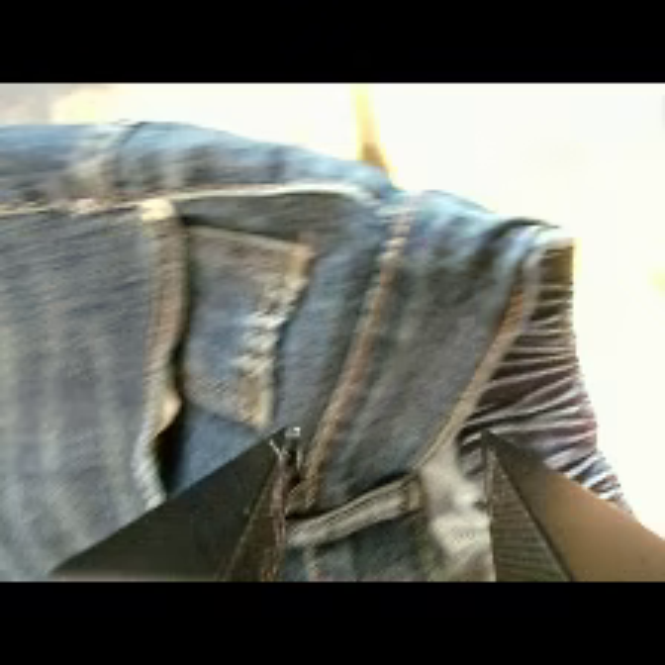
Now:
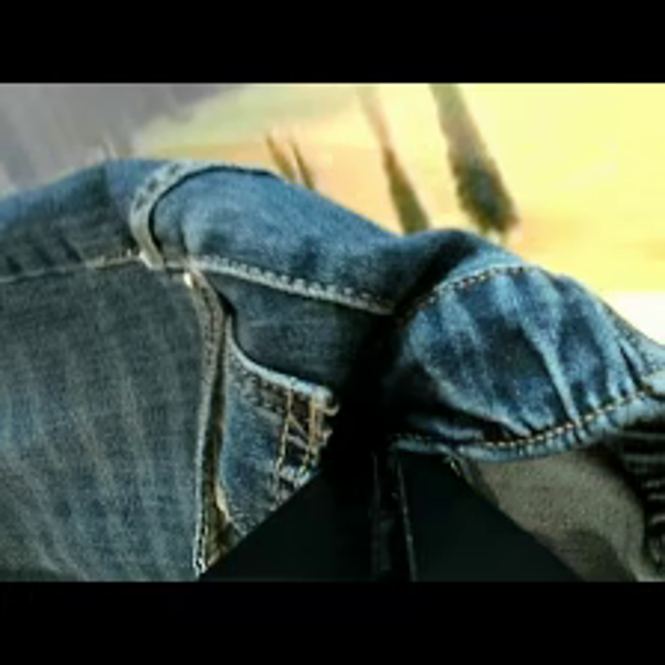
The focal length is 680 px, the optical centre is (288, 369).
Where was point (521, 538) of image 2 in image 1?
on the gripper
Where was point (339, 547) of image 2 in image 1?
on the gripper
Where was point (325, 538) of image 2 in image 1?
on the gripper
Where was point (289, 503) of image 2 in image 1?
on the gripper
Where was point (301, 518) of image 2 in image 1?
on the gripper
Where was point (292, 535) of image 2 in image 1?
on the gripper
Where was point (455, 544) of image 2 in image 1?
on the gripper
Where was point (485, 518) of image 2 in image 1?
on the gripper
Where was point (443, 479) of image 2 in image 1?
on the gripper
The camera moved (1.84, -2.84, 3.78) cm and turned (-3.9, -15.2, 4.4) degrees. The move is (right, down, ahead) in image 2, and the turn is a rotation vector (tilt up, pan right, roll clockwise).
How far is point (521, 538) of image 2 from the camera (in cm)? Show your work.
In image 1: it moves with the camera, so can't triangulate
Depth by eye ≈ 10.8 cm
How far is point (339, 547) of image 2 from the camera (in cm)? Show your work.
In image 1: it moves with the camera, so can't triangulate
Depth by eye ≈ 10.6 cm
